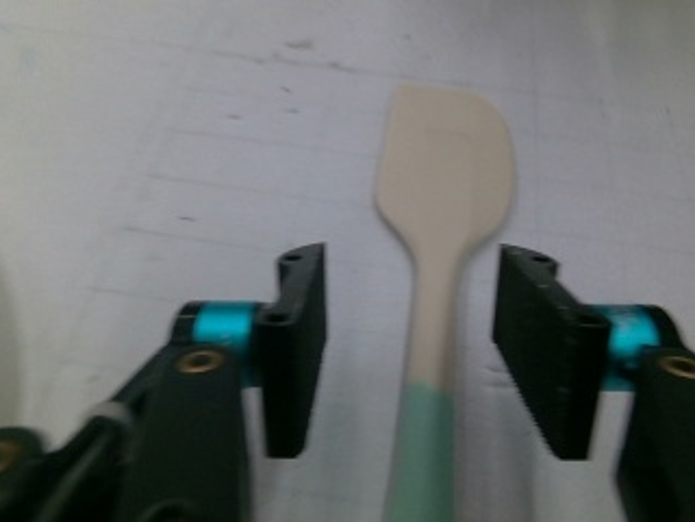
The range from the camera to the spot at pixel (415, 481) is 0.104 m.
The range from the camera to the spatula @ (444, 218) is 0.139 m.
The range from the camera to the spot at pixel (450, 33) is 0.183 m.
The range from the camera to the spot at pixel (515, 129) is 0.158 m.
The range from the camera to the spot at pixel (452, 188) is 0.145 m.
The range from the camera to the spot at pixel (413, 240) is 0.136 m.
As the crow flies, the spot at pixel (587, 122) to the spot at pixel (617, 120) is 0.011 m.
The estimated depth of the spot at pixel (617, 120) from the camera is 0.160 m.
